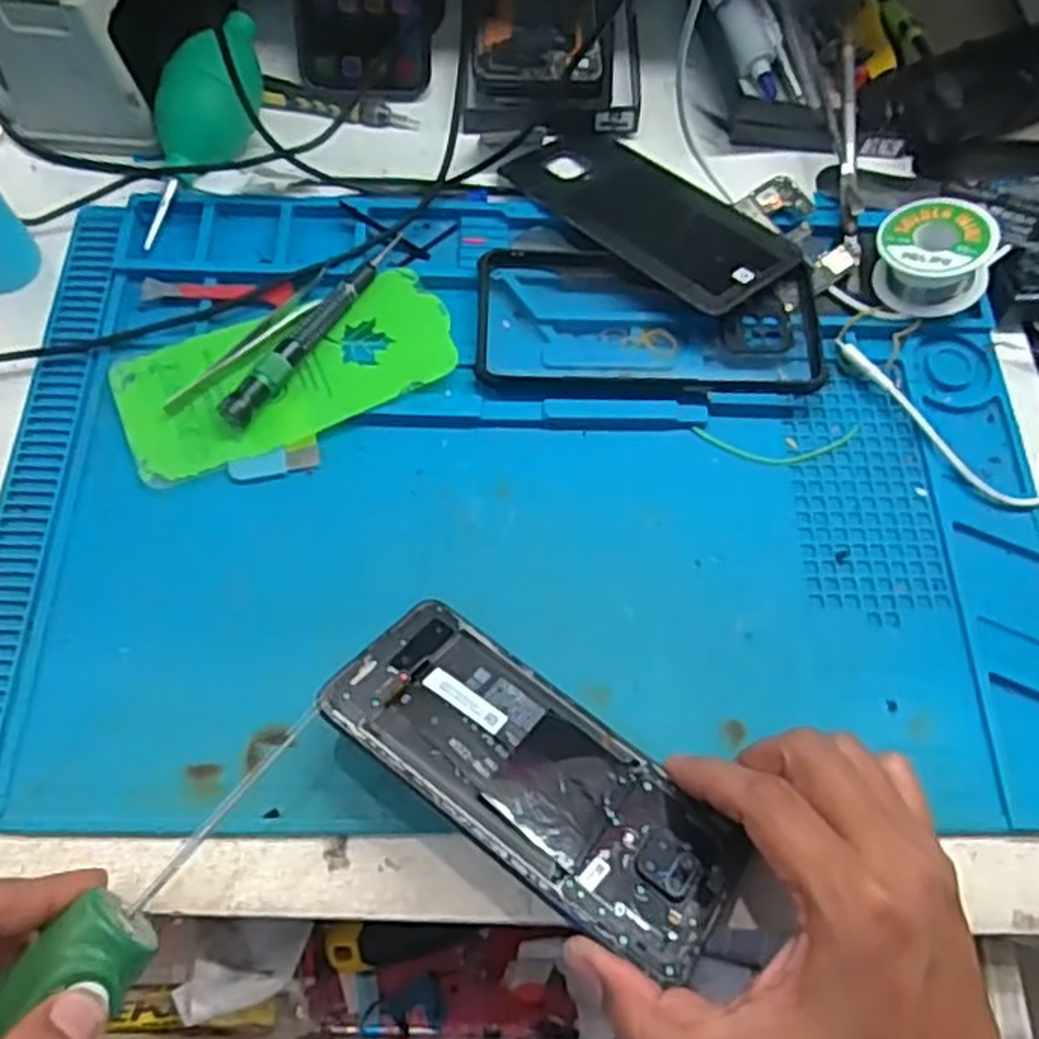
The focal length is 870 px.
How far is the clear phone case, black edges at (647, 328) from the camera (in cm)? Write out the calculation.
Opposite edges: (476, 317), (822, 337)
Actual size across the view ≈ 17.4 cm
Size in the image = √((822 − 476)² + (337 − 317)²) = 347 px
Distance from the camera = focal length × actual size ÷ size in the image = 870 × 17.4 ÷ 347 = 43.6 cm
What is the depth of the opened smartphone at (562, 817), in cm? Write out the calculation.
Opposite edges: (361, 651), (723, 926)
Actual size across the view ≈ 17.3 cm
Size in the image = √((723 − 361)² + (926 − 651)²) = 455 px
Distance from the camera = focal length × actual size ÷ size in the image = 870 × 17.3 ÷ 455 = 33.1 cm
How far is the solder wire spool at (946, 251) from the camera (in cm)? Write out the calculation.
Opposite edges: (876, 253), (1004, 253)
Actual size across the view ≈ 6.5 cm
Size in the image = 1004 − 876 = 128 px
Distance from the camera = focal length × actual size ÷ size in the image = 870 × 6.5 ÷ 128 = 44.2 cm
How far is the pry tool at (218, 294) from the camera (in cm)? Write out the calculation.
Opposite edges: (141, 292), (294, 294)
Actual size across the view ≈ 7.7 cm
Size in the image = √((294 − 141)² + (294 − 292)²) = 153 px
Distance from the camera = focal length × actual size ÷ size in the image = 870 × 7.7 ÷ 153 = 43.8 cm
